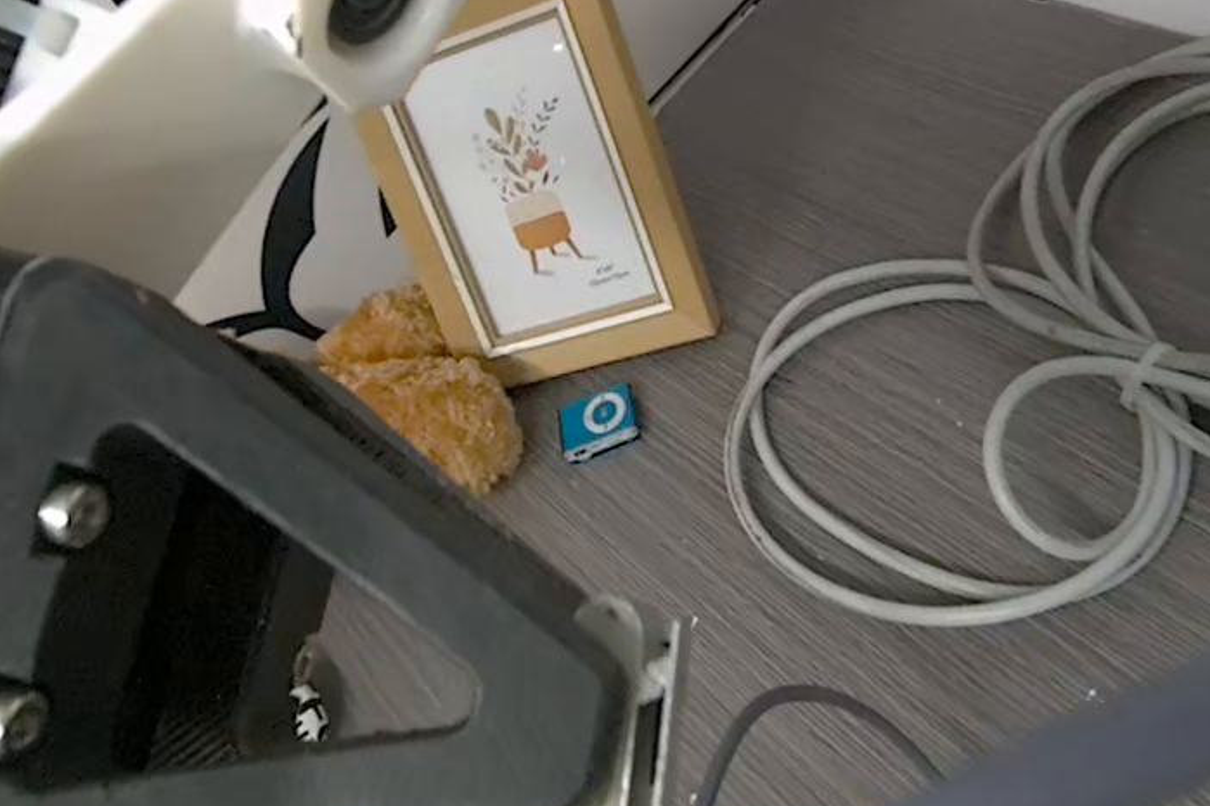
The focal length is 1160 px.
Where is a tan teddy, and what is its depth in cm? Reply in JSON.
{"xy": [438, 398], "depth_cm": 57.5}
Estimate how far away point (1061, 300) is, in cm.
50.5
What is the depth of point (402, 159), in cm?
58.7
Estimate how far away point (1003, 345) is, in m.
0.521
